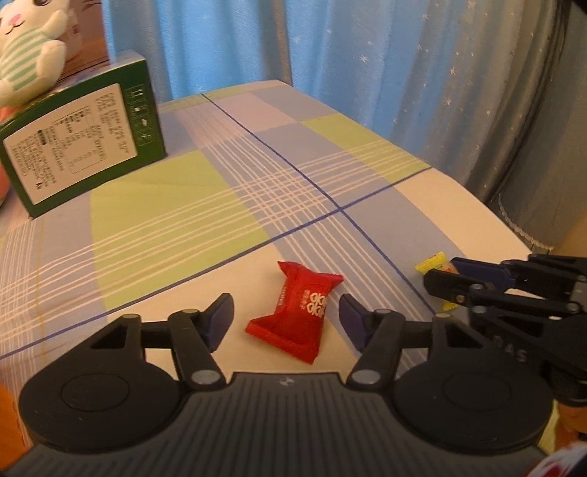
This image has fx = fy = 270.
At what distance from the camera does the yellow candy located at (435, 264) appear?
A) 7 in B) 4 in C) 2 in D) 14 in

A)

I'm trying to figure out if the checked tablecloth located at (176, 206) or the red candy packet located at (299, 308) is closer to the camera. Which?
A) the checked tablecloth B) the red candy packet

B)

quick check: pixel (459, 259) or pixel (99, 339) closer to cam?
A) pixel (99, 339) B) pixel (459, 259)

A)

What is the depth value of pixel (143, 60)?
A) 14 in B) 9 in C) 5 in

B)

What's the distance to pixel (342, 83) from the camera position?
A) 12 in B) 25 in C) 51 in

B)

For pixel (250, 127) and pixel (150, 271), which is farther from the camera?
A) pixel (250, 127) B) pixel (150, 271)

A)

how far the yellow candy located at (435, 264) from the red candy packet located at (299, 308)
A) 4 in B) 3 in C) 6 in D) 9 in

A)

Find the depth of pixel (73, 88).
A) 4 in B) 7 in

B)

